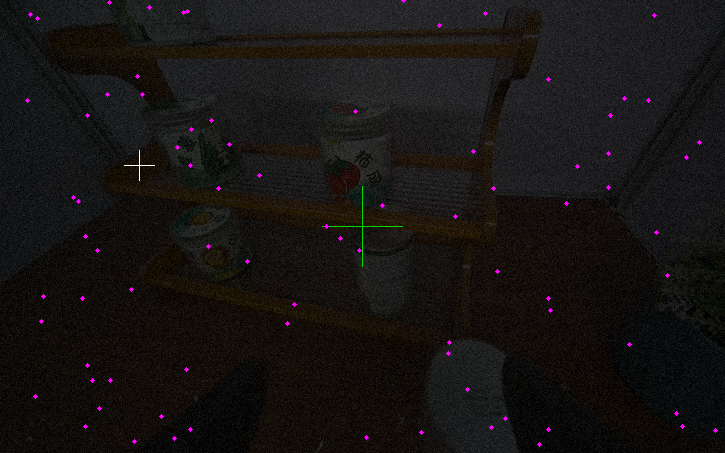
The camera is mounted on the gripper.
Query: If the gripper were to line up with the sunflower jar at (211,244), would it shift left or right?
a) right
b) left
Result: b
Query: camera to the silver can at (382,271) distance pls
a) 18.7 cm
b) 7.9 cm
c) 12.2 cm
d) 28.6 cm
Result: d
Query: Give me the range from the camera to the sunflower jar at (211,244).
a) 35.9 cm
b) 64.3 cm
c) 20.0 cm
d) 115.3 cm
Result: a
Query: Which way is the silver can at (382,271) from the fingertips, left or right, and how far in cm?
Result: 0.8 cm right
